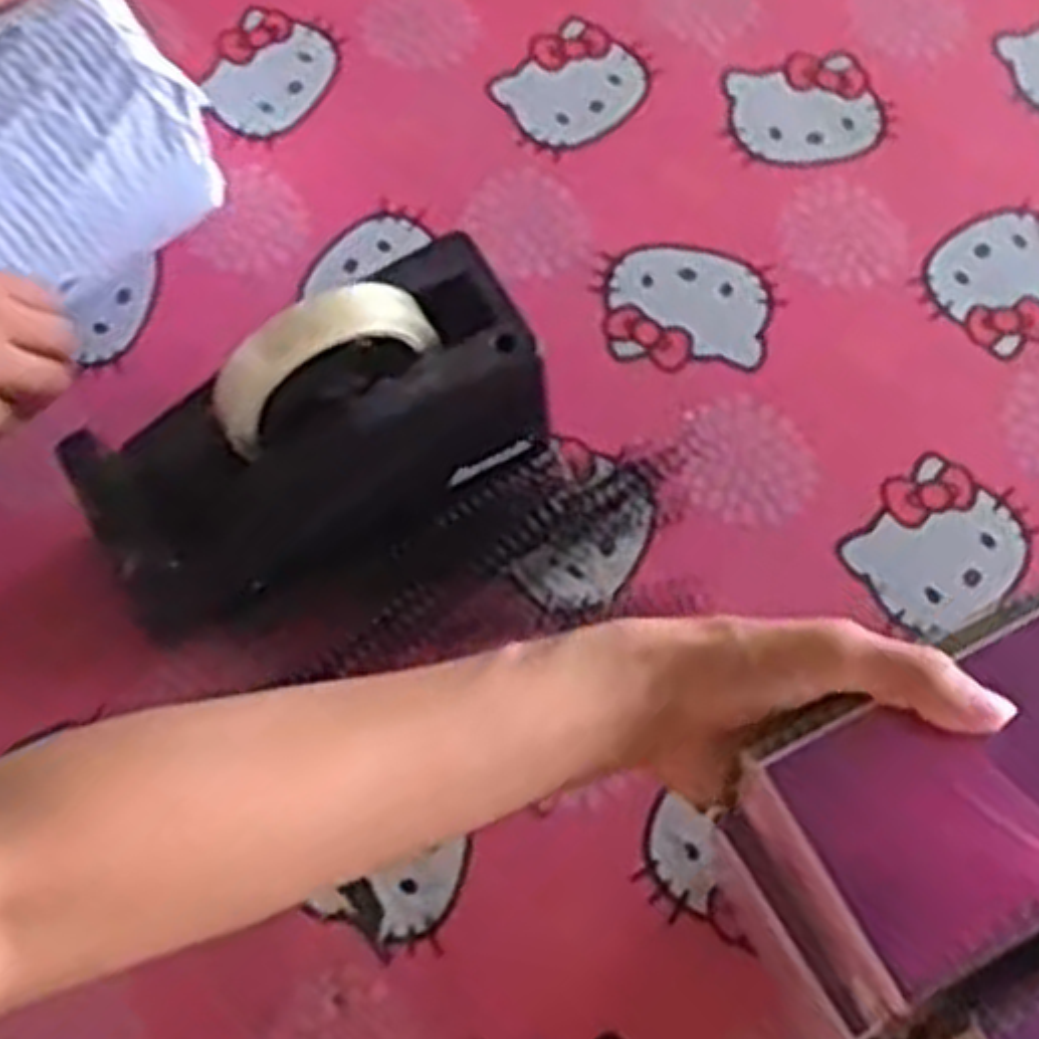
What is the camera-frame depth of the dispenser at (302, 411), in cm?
63.5
